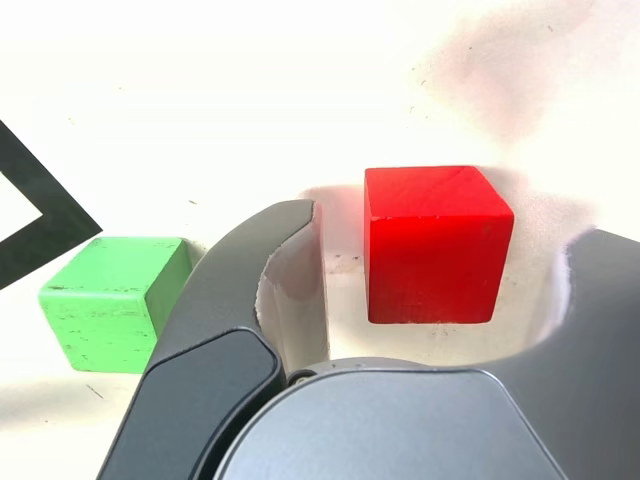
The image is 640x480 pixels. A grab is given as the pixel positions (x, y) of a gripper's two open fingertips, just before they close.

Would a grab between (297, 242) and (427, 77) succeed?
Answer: No

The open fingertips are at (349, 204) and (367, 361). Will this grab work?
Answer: No

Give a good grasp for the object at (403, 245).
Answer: [[359, 286], [506, 153]]

